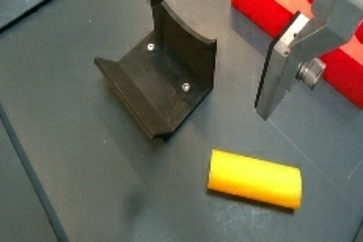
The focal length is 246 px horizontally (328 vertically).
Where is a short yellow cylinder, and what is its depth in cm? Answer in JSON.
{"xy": [256, 179], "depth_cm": 26.6}
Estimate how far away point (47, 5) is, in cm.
41.3
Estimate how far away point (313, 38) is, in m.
0.097
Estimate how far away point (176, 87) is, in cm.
33.6
